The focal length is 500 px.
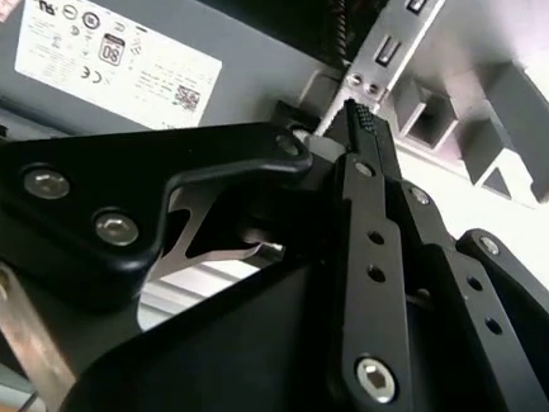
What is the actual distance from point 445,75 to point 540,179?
12.8 centimetres

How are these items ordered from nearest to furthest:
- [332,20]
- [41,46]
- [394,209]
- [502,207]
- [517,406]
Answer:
[517,406], [394,209], [41,46], [332,20], [502,207]

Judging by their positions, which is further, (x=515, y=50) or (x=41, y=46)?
(x=515, y=50)

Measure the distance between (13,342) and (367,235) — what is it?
61 mm

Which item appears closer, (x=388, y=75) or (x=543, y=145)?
(x=388, y=75)

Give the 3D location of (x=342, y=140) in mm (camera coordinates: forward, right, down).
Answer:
(143, 20, -19)

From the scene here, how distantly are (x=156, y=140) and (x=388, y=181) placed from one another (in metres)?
0.059

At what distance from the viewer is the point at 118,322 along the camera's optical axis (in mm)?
78

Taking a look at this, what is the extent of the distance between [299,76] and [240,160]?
10.6 centimetres

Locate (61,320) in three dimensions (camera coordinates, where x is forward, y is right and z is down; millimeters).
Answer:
(76, -30, 16)

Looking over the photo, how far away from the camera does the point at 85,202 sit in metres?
0.081

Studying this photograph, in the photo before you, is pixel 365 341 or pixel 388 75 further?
pixel 388 75

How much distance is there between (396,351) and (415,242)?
0.041 metres

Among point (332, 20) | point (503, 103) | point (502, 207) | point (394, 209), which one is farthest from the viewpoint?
point (502, 207)

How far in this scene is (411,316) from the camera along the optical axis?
0.300 ft

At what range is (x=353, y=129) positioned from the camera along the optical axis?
0.144 meters

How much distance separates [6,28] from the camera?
20.3 cm

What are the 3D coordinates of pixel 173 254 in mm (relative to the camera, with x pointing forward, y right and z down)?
(102, -20, 9)

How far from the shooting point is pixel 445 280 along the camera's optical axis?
0.305 feet

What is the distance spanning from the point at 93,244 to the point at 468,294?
0.208 feet

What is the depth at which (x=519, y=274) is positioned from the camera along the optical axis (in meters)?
0.108

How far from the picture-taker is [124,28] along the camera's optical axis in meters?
0.197

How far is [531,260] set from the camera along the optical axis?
1.440 feet
